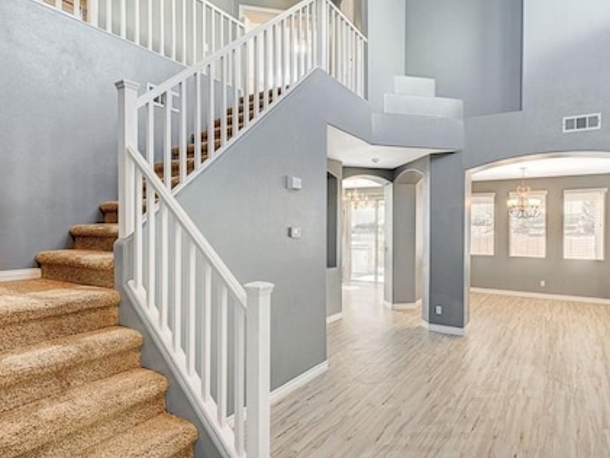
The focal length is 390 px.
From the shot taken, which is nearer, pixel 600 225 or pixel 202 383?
pixel 202 383

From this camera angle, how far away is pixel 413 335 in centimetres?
557

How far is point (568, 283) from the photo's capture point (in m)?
7.82

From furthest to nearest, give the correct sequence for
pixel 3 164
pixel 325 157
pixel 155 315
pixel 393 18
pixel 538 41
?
pixel 393 18, pixel 538 41, pixel 325 157, pixel 3 164, pixel 155 315

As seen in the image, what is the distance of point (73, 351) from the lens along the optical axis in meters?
1.99

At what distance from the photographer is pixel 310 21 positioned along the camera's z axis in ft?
14.5

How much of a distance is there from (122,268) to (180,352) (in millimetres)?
644

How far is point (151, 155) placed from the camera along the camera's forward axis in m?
2.53

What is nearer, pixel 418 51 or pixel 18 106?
pixel 18 106

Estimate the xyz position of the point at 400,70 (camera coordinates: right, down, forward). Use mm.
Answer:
(1599, -2610, 6363)

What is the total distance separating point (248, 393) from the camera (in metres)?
1.86

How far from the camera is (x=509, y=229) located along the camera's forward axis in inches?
336

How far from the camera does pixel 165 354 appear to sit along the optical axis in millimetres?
2201

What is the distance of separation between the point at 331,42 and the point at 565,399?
14.4 feet

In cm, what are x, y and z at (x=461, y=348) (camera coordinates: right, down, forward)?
(204, 154, 493)

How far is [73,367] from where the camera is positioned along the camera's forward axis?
201 centimetres

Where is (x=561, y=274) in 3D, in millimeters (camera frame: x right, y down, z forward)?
(5441, 965, 7903)

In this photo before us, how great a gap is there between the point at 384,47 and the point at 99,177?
14.1ft

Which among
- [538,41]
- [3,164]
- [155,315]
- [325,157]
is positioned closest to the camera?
[155,315]

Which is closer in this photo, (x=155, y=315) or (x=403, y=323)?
(x=155, y=315)

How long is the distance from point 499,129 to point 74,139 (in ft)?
16.5

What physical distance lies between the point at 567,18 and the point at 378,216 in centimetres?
600

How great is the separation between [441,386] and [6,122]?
4340mm
